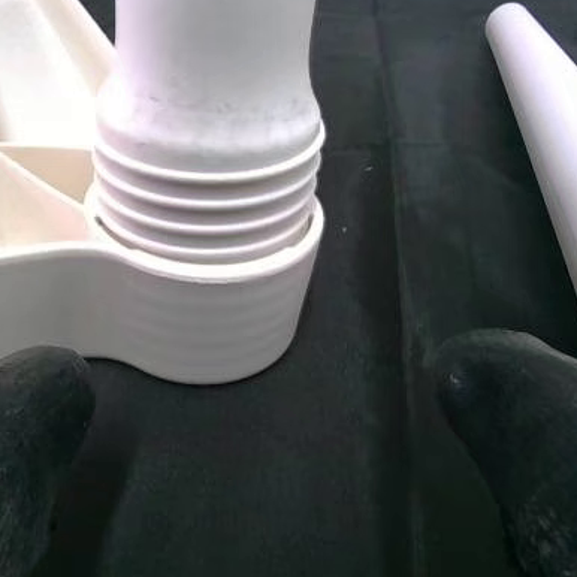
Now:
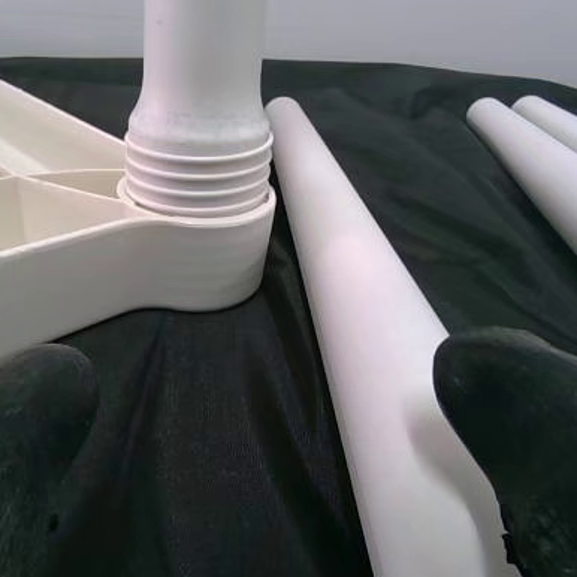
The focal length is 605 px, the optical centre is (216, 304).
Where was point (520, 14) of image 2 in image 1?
out of view
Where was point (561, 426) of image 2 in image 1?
on the gripper
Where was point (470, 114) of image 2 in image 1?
out of view
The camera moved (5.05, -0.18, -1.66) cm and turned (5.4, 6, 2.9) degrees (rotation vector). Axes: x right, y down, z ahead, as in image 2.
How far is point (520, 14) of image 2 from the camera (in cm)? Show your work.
Same point in image 1: out of view, so can't triangulate
Depth by eye ~ 49.4 cm
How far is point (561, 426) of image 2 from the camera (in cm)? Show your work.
Same point in image 1: it moves with the camera, so can't triangulate
Depth by eye ~ 7.0 cm
